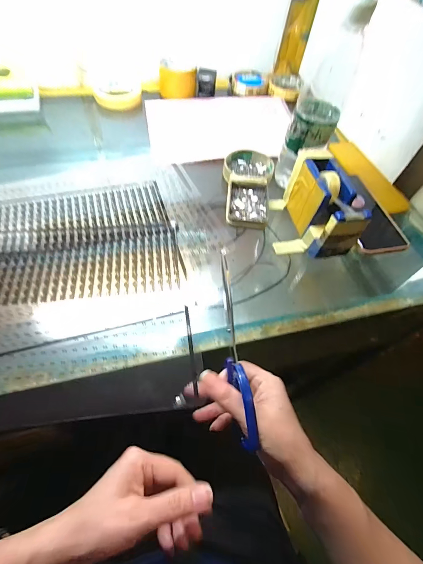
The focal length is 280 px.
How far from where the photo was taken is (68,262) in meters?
0.343

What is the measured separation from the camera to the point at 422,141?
426 mm

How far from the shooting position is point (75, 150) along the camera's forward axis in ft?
2.206

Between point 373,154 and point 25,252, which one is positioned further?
point 373,154

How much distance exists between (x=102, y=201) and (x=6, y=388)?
0.268 m

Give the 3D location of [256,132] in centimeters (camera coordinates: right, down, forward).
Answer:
(8.7, -29.7, 57.6)

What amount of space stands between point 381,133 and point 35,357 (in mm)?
602

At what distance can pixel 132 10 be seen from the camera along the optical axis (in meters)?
0.679

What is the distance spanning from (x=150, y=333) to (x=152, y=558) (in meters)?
0.265

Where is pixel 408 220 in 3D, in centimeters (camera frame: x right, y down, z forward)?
(31.6, -9.8, 47.6)

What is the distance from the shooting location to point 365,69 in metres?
0.502

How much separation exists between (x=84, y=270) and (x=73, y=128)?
469 millimetres

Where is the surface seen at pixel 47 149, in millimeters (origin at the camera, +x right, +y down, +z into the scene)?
(-381, -308, 648)

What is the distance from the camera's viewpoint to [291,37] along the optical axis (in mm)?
650

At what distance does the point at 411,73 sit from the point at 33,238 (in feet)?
1.886

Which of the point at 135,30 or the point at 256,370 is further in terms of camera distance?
the point at 135,30

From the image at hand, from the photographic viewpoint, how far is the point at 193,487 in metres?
0.225

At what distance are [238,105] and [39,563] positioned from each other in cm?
73.6

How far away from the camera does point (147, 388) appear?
10.94 inches

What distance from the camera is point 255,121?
0.593 metres

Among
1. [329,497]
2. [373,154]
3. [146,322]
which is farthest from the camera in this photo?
[373,154]

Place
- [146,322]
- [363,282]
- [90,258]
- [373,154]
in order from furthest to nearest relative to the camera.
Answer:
[363,282]
[373,154]
[90,258]
[146,322]

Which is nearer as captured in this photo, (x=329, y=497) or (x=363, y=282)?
(x=329, y=497)
